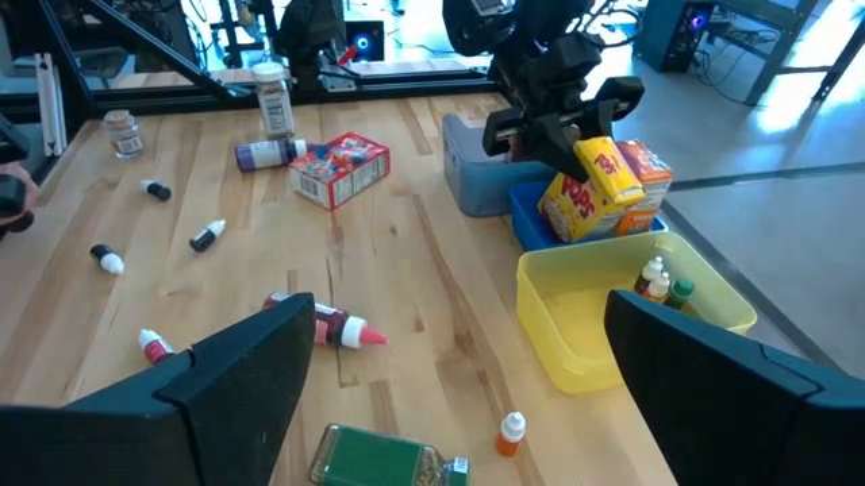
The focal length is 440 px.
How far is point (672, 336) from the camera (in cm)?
8.3
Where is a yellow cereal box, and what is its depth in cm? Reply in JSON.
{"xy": [581, 208], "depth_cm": 44.7}
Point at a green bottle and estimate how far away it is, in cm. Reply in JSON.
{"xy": [683, 285], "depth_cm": 40.7}
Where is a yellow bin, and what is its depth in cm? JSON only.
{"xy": [569, 276], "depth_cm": 45.4}
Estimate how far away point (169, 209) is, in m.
0.55
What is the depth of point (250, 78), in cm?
81.3
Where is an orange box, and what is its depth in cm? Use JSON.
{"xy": [650, 169], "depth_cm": 43.4}
